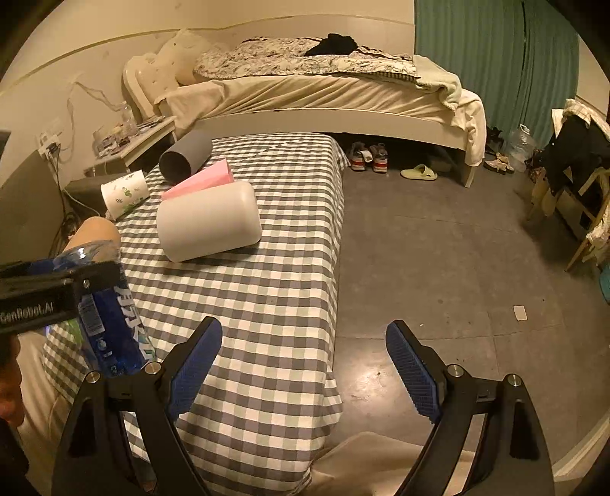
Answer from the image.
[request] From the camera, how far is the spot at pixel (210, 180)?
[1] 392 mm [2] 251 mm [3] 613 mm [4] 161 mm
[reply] [2] 251 mm
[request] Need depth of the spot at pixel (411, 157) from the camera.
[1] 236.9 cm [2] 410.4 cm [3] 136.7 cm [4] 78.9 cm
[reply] [3] 136.7 cm
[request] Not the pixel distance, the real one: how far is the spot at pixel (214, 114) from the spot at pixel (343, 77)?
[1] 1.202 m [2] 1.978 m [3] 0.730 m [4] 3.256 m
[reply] [3] 0.730 m
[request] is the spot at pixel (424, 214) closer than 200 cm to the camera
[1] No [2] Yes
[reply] [2] Yes
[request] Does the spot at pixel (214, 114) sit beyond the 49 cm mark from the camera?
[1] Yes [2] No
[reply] [1] Yes
